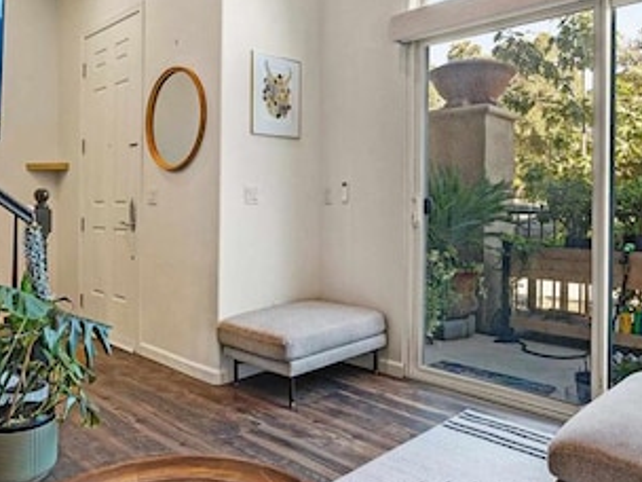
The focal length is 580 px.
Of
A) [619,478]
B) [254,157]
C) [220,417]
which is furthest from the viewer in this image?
[254,157]

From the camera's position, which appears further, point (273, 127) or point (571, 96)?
point (273, 127)

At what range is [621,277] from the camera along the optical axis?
9.30ft

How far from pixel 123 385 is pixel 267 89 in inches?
75.6

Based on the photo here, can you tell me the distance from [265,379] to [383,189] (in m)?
1.33

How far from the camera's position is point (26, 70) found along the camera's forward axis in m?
4.70

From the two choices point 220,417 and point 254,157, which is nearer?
point 220,417

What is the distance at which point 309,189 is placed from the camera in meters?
3.85

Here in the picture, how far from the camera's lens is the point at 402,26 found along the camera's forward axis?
11.0 ft

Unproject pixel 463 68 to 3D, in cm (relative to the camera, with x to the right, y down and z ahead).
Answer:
(80, -99, 330)

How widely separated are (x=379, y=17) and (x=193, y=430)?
8.36ft

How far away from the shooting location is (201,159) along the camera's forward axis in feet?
11.2

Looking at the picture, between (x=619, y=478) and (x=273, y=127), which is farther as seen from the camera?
(x=273, y=127)

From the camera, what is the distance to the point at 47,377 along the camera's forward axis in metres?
2.25

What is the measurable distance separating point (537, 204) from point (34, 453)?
8.37 feet

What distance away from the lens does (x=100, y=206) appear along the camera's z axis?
4408 mm

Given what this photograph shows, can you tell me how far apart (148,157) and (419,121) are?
1.77 metres

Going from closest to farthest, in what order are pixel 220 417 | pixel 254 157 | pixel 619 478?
pixel 619 478 < pixel 220 417 < pixel 254 157

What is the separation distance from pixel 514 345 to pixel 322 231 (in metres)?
1.39

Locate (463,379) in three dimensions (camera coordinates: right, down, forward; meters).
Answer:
(0.78, 0.76, 3.36)

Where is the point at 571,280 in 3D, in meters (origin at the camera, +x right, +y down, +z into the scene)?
(1.23, 0.18, 2.97)

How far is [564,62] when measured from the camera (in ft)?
9.60

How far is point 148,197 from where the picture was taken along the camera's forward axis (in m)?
3.84
